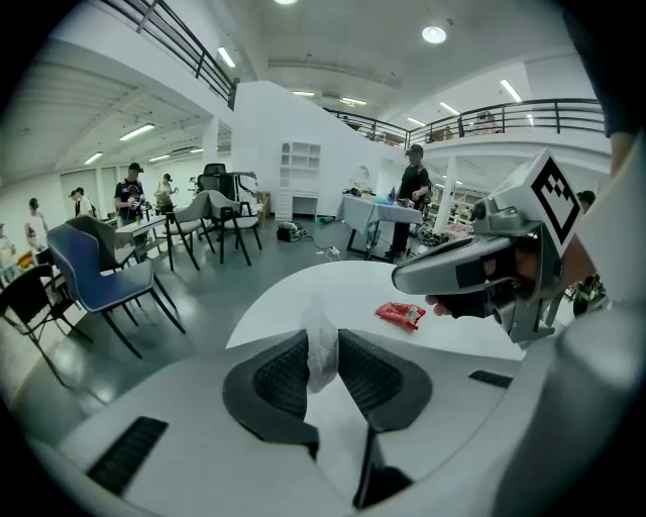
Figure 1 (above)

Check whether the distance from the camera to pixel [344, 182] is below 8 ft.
No.
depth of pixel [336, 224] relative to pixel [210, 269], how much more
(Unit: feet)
8.4 ft.
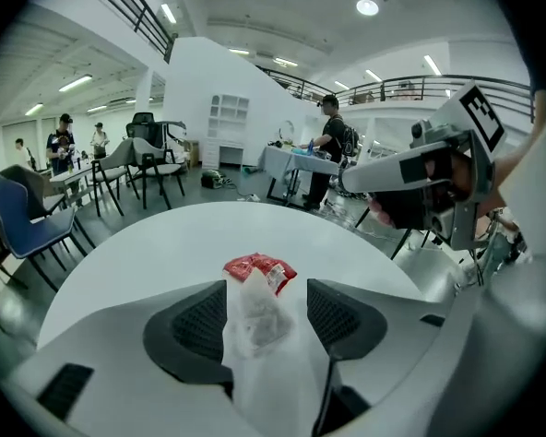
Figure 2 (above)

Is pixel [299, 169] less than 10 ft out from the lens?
Yes.
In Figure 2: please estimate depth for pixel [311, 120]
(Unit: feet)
17.7 ft.
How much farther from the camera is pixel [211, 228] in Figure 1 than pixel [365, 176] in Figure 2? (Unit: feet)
7.6 ft.
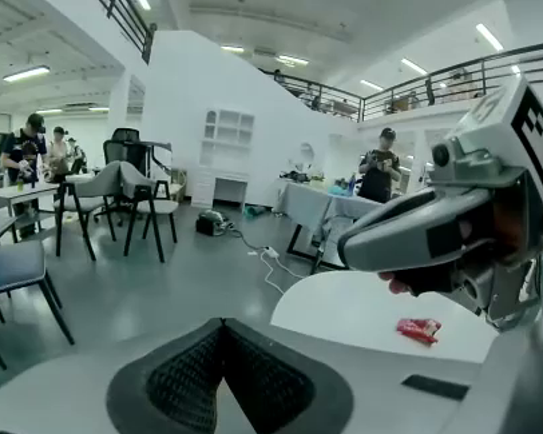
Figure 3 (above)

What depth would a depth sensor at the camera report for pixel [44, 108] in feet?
11.4 ft.
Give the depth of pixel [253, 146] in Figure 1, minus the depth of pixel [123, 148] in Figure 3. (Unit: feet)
4.9 ft.
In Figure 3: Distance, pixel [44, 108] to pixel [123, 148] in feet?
20.4 ft.
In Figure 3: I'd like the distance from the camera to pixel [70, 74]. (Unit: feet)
8.1 ft.
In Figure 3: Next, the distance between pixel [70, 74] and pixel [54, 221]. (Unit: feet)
12.1 ft.
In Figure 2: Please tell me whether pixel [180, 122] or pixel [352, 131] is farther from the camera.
Pixel [180, 122].
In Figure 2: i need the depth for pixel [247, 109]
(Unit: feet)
10.7 ft.
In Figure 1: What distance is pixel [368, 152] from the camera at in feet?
13.0 ft.
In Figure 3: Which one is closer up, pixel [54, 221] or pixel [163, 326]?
Pixel [163, 326].
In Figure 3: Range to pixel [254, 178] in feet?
14.9 ft.
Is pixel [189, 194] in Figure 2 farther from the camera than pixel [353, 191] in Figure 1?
No.
